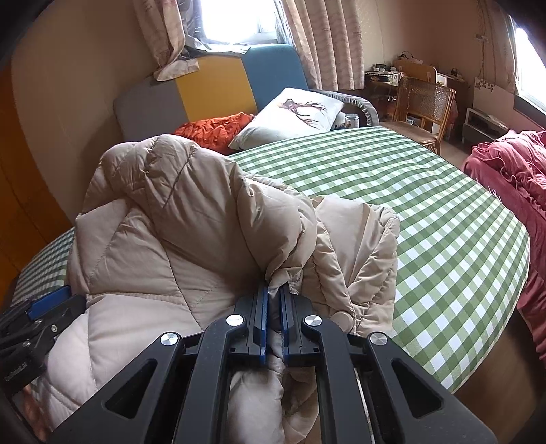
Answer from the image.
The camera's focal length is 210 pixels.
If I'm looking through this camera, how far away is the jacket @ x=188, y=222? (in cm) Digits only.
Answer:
10.3
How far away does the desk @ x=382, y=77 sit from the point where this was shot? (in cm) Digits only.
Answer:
114.3
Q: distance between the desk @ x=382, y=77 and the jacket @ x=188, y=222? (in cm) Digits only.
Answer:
176.2
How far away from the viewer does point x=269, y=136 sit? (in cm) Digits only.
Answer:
67.5
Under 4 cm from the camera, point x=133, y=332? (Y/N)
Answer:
N
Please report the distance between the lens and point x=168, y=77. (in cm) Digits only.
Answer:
75.6
